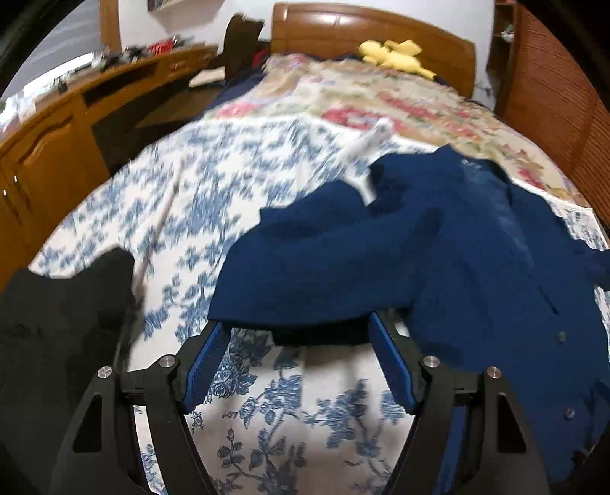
(1) Looking at this photo, what's the depth of the spot at 154,257, in millimetres?
Solution: about 199 mm
(2) Looking at this photo, what's the depth of the spot at 127,336, in millimetres?
Solution: about 148 mm
(3) Looking at this photo, what's the depth of the spot at 325,444, in millimetres?
Solution: about 113 mm
(4) Looking at this photo, what's the depth of the spot at 310,117, in millimetres?
Solution: about 409 mm
(5) Looking at this photo, what's the depth of the spot at 322,144, in millimetres?
Solution: about 323 mm
(6) Looking at this photo, what's the depth of the spot at 222,118, in millimetres?
Solution: about 450 mm
(7) Determine whether the spot at 247,419 is located at a distance greater than 85 mm from the camera. Yes or no?
Solution: yes
